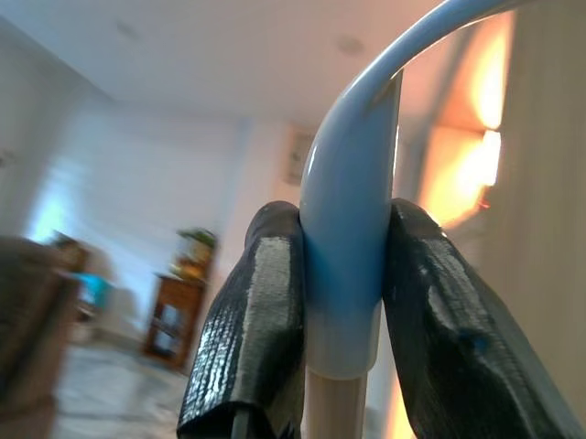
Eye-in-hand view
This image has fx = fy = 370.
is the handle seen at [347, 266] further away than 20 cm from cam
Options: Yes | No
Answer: No
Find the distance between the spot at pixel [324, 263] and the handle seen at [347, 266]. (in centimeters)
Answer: 0.5 cm
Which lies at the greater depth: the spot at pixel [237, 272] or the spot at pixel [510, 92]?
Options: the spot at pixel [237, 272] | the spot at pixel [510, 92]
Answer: the spot at pixel [510, 92]
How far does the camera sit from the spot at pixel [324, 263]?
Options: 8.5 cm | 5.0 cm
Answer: 8.5 cm
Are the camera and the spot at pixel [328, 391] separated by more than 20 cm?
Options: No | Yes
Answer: No
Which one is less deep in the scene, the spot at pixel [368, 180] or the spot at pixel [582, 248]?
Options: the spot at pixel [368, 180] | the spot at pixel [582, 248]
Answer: the spot at pixel [368, 180]
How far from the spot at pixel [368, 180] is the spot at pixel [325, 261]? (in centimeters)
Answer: 2.1 cm
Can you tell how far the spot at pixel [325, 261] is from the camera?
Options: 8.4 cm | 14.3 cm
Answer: 8.4 cm
